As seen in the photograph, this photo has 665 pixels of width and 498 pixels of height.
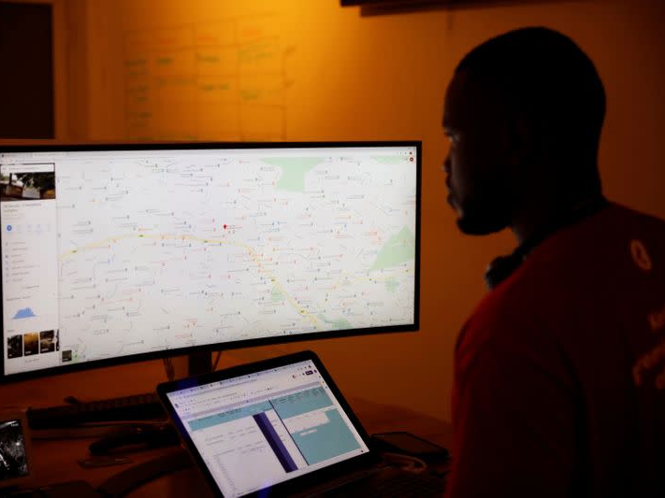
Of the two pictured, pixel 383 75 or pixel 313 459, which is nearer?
pixel 313 459

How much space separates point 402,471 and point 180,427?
390mm

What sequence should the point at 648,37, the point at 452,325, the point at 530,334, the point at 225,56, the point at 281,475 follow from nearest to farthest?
the point at 530,334, the point at 281,475, the point at 648,37, the point at 452,325, the point at 225,56

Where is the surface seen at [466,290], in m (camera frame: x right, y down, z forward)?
(0.43, 0.13, 2.65)

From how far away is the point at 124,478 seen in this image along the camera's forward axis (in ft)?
4.23

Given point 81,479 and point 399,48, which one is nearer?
point 81,479

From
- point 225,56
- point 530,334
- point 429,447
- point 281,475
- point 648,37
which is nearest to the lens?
point 530,334

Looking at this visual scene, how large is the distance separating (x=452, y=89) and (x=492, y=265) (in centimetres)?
22

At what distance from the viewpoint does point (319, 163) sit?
59.0 inches

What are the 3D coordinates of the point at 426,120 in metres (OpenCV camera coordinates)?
(0.31, -0.43, 2.71)

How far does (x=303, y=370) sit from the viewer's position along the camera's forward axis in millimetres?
1380

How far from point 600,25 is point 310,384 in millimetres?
1470

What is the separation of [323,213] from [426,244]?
4.18ft

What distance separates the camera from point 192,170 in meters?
1.41

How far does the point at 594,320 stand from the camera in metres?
0.80

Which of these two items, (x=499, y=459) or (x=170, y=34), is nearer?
(x=499, y=459)

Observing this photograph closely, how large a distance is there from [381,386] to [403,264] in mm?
1457

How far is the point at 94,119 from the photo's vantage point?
406 centimetres

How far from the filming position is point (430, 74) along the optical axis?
8.81 ft

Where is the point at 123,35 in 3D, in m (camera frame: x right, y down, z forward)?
(-1.01, -1.03, 3.95)

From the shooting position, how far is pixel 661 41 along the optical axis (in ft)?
7.19

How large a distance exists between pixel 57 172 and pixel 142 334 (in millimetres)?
307

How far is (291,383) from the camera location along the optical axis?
53.0 inches
